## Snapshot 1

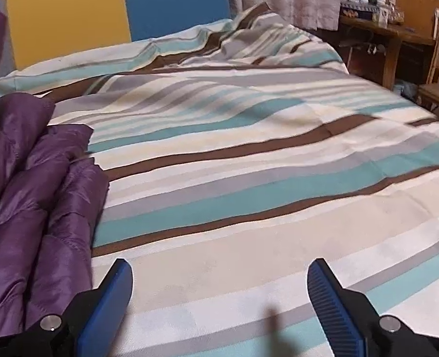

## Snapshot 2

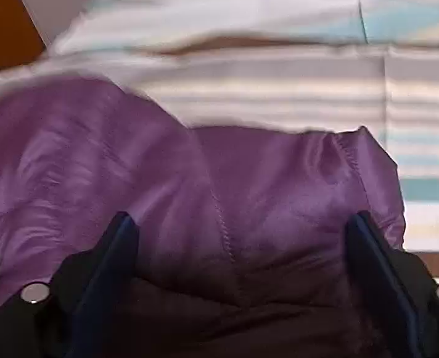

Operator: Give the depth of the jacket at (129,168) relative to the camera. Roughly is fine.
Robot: Approx. 16 centimetres.
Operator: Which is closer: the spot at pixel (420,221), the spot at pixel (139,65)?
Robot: The spot at pixel (420,221).
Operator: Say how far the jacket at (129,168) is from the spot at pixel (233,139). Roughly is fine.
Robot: Approx. 5 centimetres.
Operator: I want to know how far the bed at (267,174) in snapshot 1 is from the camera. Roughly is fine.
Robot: Approx. 24 centimetres.
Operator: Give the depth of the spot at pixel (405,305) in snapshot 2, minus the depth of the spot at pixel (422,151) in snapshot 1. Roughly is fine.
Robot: -19 centimetres.
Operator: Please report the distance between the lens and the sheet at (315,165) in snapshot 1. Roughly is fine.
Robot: Approx. 25 centimetres.
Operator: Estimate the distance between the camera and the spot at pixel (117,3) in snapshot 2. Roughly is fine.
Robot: Approx. 55 centimetres.
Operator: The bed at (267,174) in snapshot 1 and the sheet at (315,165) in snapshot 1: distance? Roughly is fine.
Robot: Approx. 5 centimetres.
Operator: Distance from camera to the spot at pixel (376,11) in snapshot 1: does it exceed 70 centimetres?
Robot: Yes.
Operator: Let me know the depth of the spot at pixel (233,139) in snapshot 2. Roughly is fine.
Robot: Approx. 17 centimetres.
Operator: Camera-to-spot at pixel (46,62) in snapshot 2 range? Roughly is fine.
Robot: Approx. 45 centimetres.
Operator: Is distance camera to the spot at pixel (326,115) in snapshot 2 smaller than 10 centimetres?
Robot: No.
